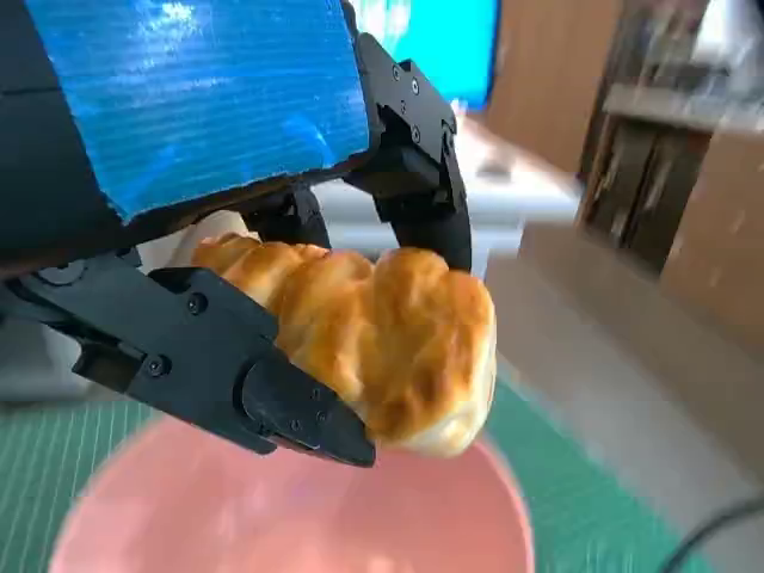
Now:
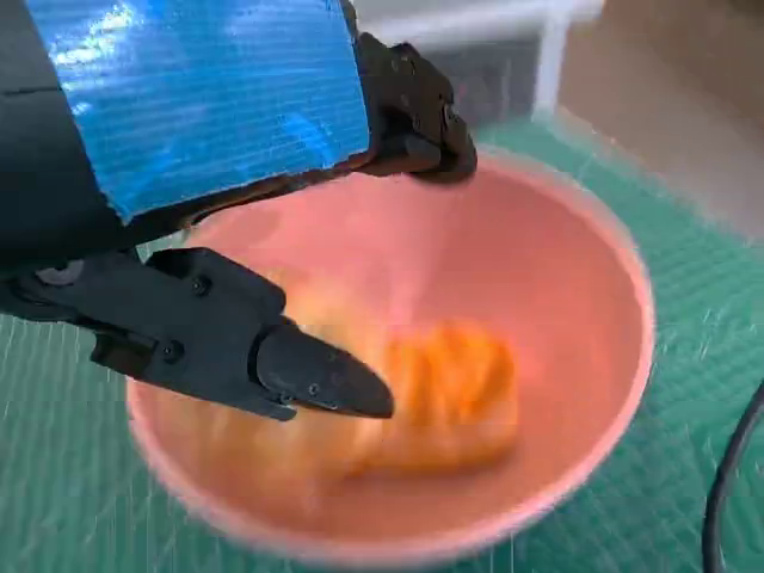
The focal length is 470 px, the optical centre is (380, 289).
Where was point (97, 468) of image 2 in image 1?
out of view
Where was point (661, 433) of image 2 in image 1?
out of view
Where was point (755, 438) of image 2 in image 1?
out of view
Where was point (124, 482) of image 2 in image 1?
out of view
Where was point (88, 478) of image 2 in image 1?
out of view
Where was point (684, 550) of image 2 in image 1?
out of view
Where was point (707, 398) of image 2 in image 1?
out of view
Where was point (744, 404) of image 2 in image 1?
out of view
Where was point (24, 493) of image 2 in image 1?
out of view
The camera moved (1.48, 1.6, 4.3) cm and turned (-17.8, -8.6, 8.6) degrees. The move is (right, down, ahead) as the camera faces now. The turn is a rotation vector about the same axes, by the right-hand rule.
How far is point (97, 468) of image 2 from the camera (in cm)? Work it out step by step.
Match in image 1: out of view, so can't triangulate
Depth ≈ 25.4 cm
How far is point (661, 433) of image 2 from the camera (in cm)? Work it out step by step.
Match in image 1: out of view, so can't triangulate
Depth ≈ 22.8 cm
